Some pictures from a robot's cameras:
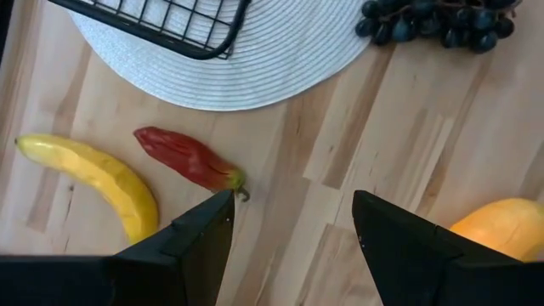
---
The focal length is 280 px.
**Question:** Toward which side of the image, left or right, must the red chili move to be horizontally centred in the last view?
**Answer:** Right.

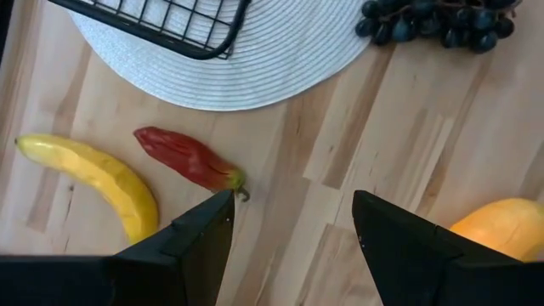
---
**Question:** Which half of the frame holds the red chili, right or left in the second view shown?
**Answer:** Left.

